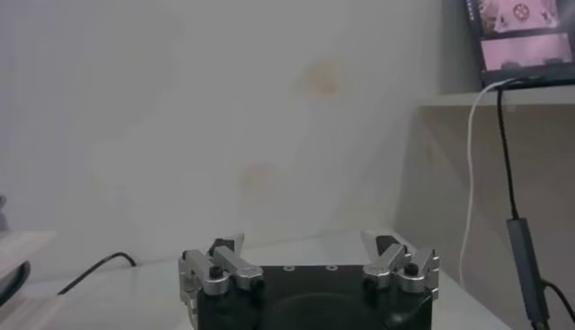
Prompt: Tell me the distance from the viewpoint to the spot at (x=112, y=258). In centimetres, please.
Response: About 57.7 cm.

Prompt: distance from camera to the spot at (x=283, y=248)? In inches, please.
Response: About 23.0 in.

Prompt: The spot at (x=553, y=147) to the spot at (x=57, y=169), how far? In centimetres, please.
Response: About 101.1 cm.

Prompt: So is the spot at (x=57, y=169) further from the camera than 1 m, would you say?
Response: No.

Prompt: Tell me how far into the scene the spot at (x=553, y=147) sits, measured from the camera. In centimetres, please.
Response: About 64.4 cm.

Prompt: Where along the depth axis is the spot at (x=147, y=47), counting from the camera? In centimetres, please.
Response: About 50.9 cm.

